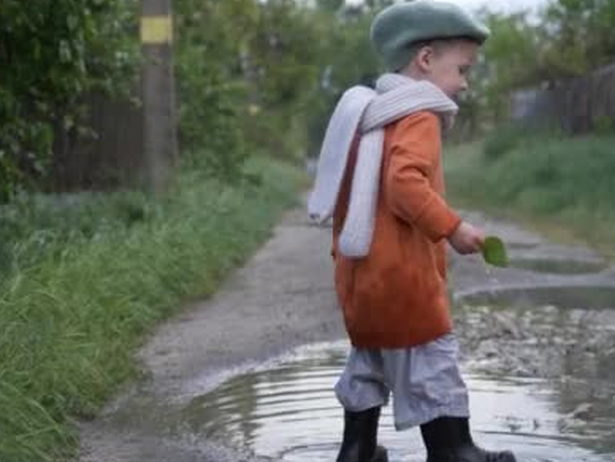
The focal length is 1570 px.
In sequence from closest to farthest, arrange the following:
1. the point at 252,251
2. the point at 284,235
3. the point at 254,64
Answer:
1. the point at 252,251
2. the point at 284,235
3. the point at 254,64

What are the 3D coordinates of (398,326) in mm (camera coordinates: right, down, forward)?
(281, 294, 4852)

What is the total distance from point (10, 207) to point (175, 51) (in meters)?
10.5

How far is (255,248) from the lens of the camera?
14882 millimetres

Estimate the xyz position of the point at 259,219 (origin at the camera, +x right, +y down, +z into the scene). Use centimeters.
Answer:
(-53, -12, 1718)

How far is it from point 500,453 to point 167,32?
32.8ft

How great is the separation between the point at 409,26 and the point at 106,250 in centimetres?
450

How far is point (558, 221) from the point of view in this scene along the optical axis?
19068mm

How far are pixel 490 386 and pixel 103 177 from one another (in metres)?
9.40

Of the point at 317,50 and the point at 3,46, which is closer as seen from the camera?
the point at 3,46

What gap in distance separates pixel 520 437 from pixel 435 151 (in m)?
1.27

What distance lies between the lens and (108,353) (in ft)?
22.8

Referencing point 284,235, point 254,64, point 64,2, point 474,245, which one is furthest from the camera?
point 254,64

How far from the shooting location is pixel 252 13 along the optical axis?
104 feet

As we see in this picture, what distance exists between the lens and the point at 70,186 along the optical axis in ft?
49.7

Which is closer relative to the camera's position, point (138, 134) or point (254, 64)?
point (138, 134)

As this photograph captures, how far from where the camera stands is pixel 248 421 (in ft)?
19.8

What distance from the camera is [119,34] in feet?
40.5

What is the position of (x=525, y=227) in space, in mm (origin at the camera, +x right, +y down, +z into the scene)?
(2563, -37, 18443)

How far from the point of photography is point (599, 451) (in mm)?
5282

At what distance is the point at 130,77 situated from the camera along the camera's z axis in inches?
558

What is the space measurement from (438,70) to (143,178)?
32.8ft

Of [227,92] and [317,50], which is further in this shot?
[317,50]
